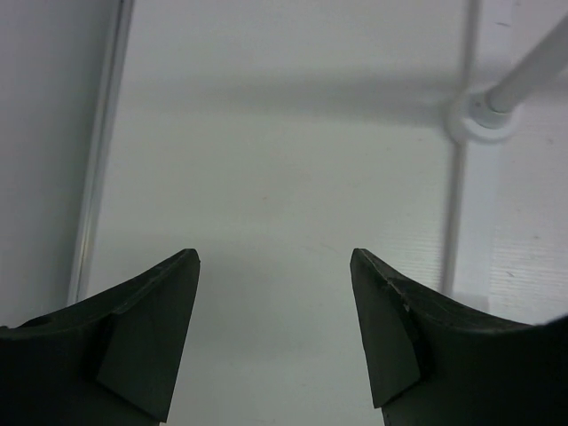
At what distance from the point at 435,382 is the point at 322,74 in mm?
339

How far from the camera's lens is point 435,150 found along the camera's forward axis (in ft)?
1.07

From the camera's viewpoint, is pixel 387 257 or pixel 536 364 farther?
pixel 387 257

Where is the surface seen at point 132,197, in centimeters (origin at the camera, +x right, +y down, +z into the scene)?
(-16.1, -2.1, 36.1)

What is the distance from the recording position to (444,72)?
0.34m

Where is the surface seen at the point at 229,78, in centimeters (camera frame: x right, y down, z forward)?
(-6.1, -14.8, 36.7)

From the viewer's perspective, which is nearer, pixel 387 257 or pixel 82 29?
pixel 387 257

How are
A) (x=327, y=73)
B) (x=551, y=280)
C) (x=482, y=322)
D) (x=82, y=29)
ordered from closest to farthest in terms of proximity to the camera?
(x=482, y=322)
(x=551, y=280)
(x=327, y=73)
(x=82, y=29)

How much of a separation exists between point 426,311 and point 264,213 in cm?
26.7

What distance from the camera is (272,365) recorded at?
31.5 cm

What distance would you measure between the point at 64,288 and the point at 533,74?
1.740ft

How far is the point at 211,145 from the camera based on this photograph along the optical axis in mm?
358

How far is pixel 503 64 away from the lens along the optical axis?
0.31 m

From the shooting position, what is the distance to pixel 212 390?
0.32 m

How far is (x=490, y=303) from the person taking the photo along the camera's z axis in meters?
0.30

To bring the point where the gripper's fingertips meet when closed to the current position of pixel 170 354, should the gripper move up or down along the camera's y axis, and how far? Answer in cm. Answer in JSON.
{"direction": "down", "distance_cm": 2.9}

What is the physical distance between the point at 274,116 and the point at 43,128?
27.3 centimetres

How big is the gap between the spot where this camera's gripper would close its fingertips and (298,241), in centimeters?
18.1

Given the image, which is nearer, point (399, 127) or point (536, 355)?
point (536, 355)

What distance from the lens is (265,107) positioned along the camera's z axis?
1.168ft

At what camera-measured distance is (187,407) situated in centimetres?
31.9

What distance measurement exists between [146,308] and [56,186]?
0.41 metres

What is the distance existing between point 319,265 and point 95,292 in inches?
9.01

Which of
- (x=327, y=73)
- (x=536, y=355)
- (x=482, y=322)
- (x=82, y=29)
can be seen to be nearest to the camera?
(x=536, y=355)

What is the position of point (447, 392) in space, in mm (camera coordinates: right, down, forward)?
(30, 32, 64)

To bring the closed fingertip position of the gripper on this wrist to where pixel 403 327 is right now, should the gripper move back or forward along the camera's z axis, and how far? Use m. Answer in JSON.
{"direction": "back", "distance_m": 0.067}

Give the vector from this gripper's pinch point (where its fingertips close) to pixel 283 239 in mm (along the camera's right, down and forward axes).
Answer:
(3, 4, 183)
